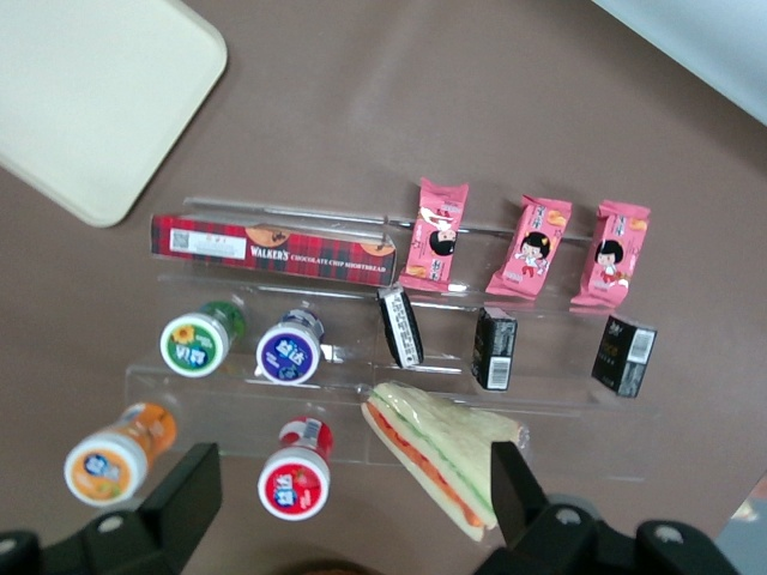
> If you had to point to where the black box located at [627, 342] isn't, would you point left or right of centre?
left
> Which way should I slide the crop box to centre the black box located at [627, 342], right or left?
right
